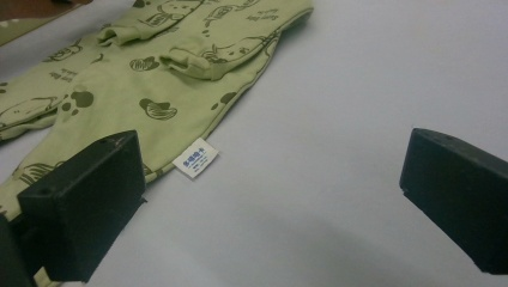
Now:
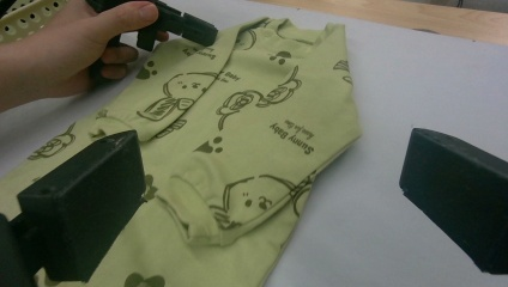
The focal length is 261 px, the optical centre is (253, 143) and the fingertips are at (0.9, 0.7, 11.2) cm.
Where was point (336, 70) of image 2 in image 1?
out of view
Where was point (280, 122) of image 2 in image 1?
[254, 14]
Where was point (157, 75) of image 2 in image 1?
[151, 4]
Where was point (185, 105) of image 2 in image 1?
[177, 17]
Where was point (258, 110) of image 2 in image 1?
[236, 13]
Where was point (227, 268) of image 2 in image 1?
[218, 92]
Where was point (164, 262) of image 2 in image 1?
[167, 95]
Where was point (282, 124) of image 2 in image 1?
[255, 14]
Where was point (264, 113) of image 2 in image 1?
[241, 13]
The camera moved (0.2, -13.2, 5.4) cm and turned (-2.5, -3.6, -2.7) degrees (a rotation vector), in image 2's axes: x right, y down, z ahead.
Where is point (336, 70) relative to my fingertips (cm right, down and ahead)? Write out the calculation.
Same point in image 1: out of view, so can't triangulate
Depth ≈ 22.0 cm
Right of the camera = (x − centre x) × depth ÷ focal length = (336 − 253) × 22.0 ÷ 261 = 7.0 cm
Down from the camera = (y − centre y) × depth ÷ focal length = (70 − 143) × 22.0 ÷ 261 = -6.2 cm
From the fingertips = (right, down, depth) − fingertips = (7.0, -6.2, 22.0) − (0.9, 0.7, 11.2) = (6.1, -6.9, 10.8) cm
Between the fingers? no
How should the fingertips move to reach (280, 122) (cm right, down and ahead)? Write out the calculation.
Same point in image 1: (254, 14)
Lens distortion: small
With the camera's turn undone = (254, 14) rotated by (2.5, 3.6, 2.7) degrees = (277, 0)
Shift in y = 0 − 122 = -122 px
Pixels from centre = 0 − 143 = -143 px
Depth = (focal length × move down − pixels from centre × move ahead) ÷ shift = (261 × (-13.2) − (-143) × 5.4) ÷ (-122) = (-3445.2 − (-772.2)) ÷ (-122) = -2673 ÷ (-122) = 21.9 cm
Right of the camera = (x − centre x) × depth ÷ focal length = (280 − 253) × 21.9 ÷ 261 = 2.3 cm
Down from the camera = (y − centre y) × depth ÷ focal length = (122 − 143) × 21.9 ÷ 261 = -1.8 cm
From the fingertips = (right, down, depth) − fingertips = (2.3, -1.8, 21.9) − (0.9, 0.7, 11.2) = (1.4, -2.5, 10.7) cm
Between the fingers? no
